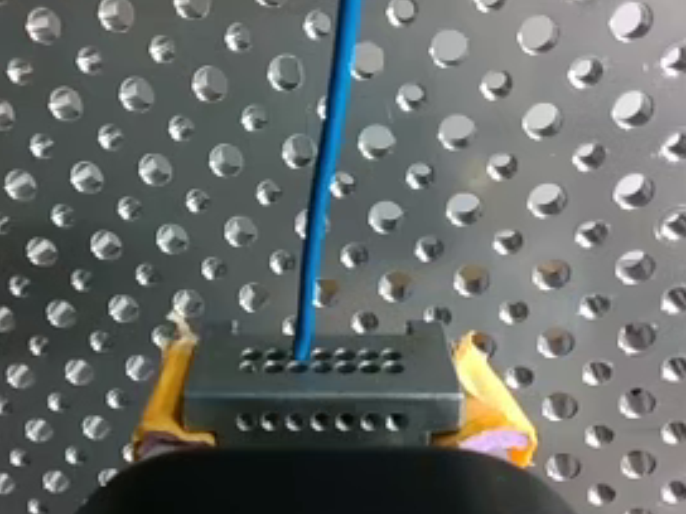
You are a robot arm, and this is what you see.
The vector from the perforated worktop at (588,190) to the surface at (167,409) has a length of 12.6 centimeters.
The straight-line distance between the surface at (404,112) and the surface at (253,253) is 5.6 centimeters.
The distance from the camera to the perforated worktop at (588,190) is 19.0 centimeters.
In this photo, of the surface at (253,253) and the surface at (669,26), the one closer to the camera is the surface at (669,26).
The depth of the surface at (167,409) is 10.6 centimeters.
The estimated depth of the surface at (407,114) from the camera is 18.8 centimeters.
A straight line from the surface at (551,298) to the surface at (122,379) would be 12.8 centimeters long.
